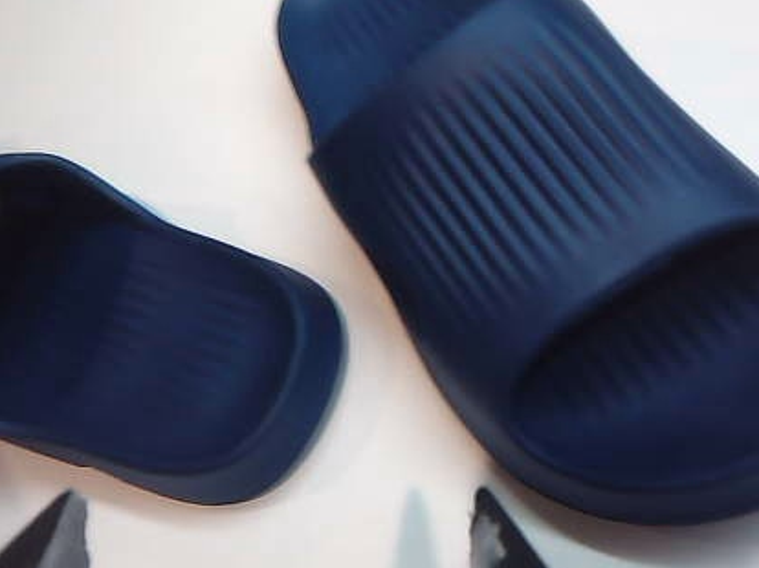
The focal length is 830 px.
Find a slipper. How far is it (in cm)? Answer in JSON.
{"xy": [635, 325], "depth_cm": 23.7}
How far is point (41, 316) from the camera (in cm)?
35.1
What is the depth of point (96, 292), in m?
0.342
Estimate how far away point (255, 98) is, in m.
0.394
